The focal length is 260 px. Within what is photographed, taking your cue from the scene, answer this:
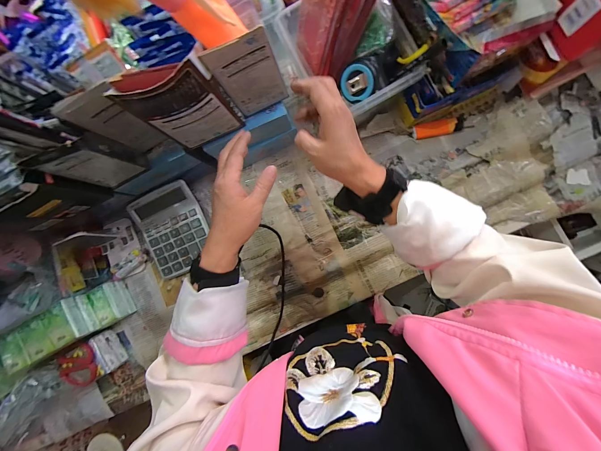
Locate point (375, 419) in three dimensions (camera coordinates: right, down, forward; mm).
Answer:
(60, 155, 208)

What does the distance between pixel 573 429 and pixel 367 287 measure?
14.67 inches

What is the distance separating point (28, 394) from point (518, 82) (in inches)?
42.24

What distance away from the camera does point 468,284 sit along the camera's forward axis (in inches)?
11.67

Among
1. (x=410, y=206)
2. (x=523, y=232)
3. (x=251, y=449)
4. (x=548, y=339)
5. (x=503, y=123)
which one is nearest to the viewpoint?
(x=548, y=339)

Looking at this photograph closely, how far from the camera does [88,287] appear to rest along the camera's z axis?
0.558 metres

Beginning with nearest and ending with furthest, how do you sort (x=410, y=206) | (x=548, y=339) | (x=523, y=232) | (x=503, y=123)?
(x=548, y=339) < (x=410, y=206) < (x=503, y=123) < (x=523, y=232)

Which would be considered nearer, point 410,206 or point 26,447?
point 410,206

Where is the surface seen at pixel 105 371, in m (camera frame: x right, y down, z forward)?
(-0.373, 0.279, 0.496)

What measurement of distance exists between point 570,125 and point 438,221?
1.263 ft

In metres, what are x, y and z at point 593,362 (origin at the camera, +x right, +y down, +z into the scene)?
(0.182, 0.085, 0.162)

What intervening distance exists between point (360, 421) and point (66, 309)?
20.76 inches

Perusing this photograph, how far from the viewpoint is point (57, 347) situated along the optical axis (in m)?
0.453

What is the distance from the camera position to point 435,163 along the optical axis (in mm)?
467

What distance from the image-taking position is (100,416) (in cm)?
56.8

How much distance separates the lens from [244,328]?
1.128 feet

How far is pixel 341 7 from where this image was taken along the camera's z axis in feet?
1.059

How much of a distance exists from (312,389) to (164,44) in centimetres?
44.5

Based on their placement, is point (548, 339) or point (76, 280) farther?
point (76, 280)

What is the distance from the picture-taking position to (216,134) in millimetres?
397

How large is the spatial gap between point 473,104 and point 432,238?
34.2cm

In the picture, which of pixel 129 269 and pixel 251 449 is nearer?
pixel 251 449

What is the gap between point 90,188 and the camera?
425mm
